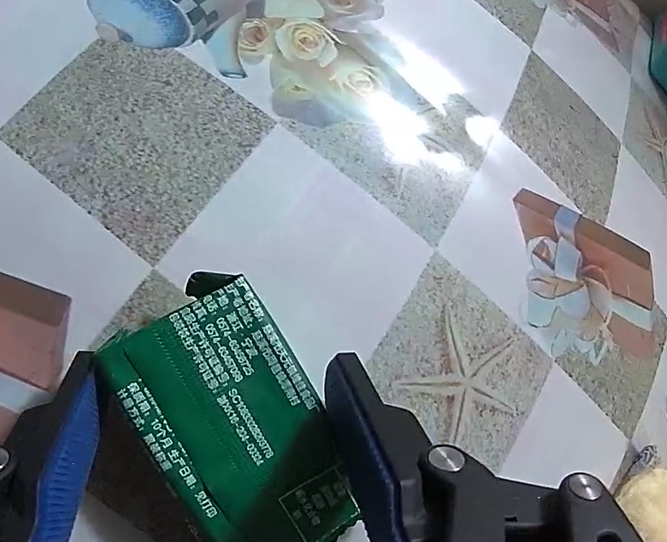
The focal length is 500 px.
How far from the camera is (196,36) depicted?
0.504 ft

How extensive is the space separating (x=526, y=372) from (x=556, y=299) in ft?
0.10

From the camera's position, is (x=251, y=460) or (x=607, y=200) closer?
(x=251, y=460)

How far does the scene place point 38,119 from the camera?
130 millimetres

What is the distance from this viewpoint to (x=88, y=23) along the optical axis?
0.462 ft

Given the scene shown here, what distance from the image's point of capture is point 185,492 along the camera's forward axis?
100 millimetres

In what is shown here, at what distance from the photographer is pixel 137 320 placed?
0.427 feet

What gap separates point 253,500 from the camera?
0.342 feet

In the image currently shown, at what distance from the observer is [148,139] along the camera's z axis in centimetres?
14.1

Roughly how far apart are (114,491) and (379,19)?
0.626 feet

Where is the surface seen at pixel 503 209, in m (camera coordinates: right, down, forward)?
(0.066, -0.022, 0.182)

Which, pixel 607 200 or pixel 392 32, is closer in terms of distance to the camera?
pixel 392 32

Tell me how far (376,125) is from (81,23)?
11.0 cm

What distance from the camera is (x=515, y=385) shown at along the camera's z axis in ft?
0.56

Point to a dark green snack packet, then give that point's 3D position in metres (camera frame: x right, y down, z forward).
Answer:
[231, 434], at (-0.021, 0.036, 0.105)

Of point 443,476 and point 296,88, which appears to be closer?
point 443,476

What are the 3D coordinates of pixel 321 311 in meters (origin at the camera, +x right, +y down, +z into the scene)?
(-0.003, 0.012, 0.149)

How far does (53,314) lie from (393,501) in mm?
102
